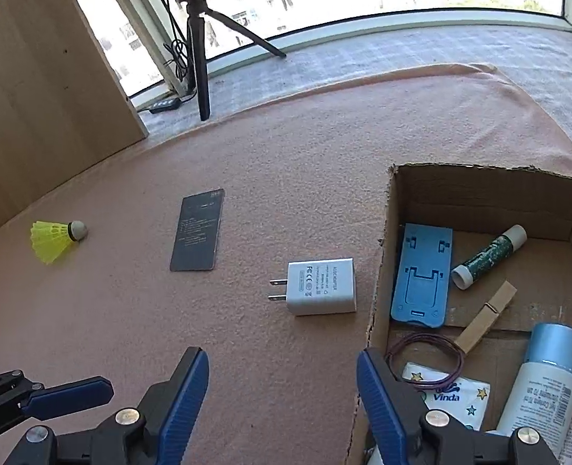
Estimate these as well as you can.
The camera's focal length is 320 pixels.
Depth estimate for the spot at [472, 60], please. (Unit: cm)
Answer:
roughly 38.3 centimeters
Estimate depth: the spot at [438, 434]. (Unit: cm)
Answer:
roughly 6.3 centimeters
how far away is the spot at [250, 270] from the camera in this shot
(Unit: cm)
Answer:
roughly 26.9 centimeters
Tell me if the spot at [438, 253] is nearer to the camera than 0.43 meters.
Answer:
yes
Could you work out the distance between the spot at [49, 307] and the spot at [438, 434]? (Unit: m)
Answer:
roughly 0.437 meters
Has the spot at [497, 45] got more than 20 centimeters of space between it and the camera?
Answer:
yes
